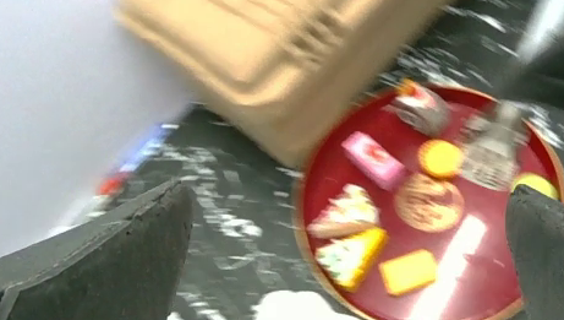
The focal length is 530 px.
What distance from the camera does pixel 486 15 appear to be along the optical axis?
0.712 meters

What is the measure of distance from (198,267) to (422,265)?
25.9 cm

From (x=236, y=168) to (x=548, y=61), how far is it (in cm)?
46.3

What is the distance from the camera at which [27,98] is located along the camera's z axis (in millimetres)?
613

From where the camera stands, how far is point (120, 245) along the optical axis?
111 millimetres

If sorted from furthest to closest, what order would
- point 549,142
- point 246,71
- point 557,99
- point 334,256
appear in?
point 549,142
point 334,256
point 246,71
point 557,99

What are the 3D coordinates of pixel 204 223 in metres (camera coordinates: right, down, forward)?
(-0.091, 0.077, 0.670)

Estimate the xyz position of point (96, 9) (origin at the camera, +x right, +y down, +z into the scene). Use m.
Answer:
(-0.207, -0.170, 0.618)

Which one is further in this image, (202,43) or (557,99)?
(202,43)

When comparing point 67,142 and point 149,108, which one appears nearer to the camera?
point 67,142

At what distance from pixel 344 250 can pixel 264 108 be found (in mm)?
176

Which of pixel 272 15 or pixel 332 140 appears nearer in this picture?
pixel 272 15

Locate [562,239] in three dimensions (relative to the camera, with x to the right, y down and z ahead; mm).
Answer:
(58, 17, 104)

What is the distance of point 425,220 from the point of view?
59.4 cm

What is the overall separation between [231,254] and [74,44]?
29.6 centimetres

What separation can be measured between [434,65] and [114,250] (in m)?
0.648

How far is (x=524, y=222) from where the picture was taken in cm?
12.8

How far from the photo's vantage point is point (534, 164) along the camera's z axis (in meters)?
0.584

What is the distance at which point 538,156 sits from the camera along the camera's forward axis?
1.913 ft

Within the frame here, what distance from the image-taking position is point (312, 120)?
2.025 feet

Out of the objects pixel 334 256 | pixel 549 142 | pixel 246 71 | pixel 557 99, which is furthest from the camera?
pixel 549 142

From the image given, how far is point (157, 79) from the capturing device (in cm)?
72.6

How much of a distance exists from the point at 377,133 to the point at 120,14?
33.0cm
